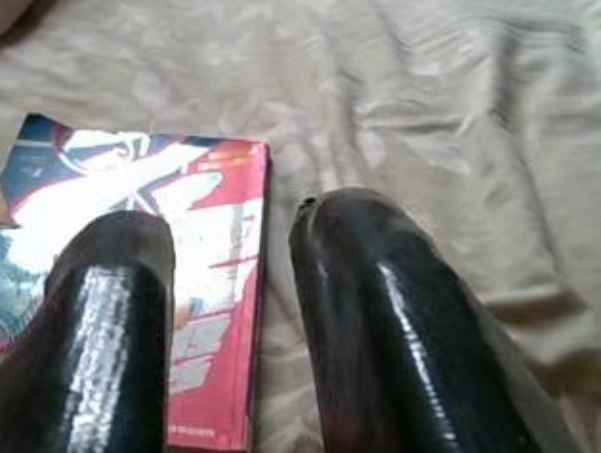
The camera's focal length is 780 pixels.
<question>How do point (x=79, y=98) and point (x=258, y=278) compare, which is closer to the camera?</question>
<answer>Point (x=258, y=278)</answer>
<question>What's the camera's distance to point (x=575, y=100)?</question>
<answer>Approximately 537 millimetres</answer>
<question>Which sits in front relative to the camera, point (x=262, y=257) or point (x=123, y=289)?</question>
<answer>Point (x=123, y=289)</answer>
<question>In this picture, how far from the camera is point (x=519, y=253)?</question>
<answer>Approximately 414 millimetres</answer>
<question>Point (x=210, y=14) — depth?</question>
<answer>Approximately 598 millimetres</answer>
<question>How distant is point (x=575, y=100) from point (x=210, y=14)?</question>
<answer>Approximately 274 millimetres</answer>
